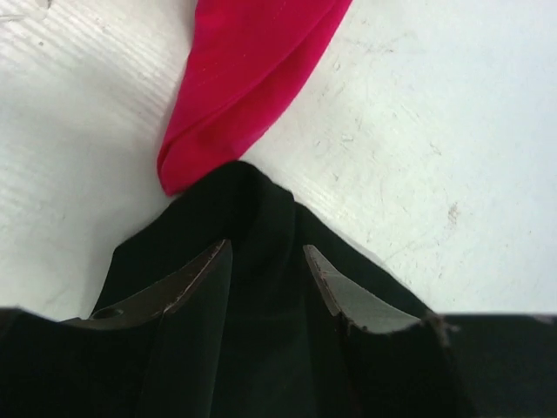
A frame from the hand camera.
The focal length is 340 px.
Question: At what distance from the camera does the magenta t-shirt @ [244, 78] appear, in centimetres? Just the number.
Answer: 13.8

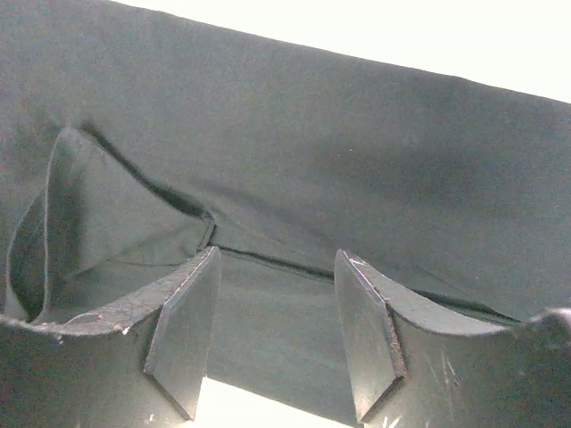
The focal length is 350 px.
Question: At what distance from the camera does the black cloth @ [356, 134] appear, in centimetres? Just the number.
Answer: 19.6

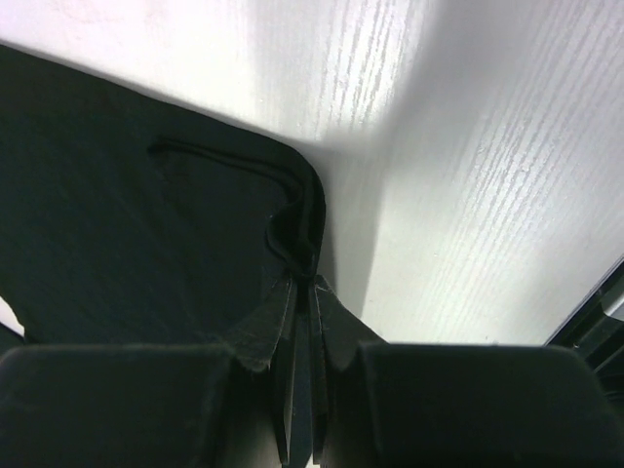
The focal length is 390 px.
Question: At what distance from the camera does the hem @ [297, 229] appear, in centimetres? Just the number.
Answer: 18.0

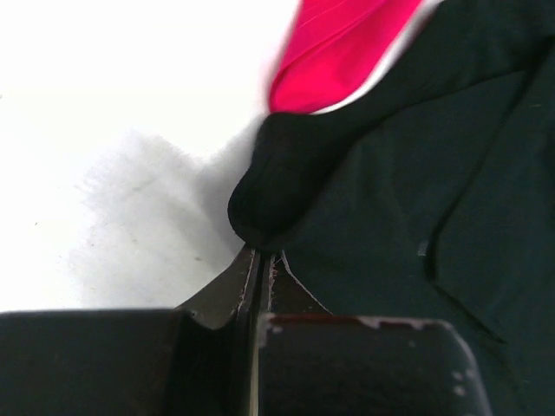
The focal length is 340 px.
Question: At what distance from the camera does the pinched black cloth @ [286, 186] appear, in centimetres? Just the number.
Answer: 18.2

